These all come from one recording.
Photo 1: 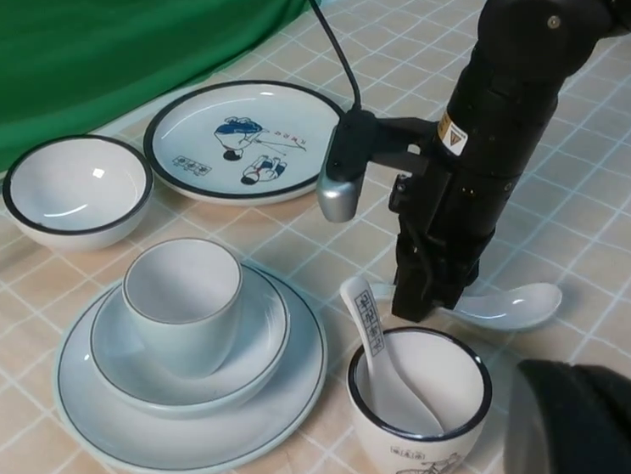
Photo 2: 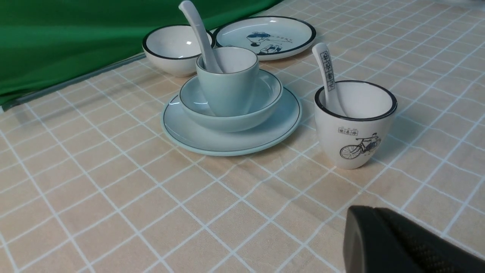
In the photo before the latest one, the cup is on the left.
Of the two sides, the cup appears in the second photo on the right.
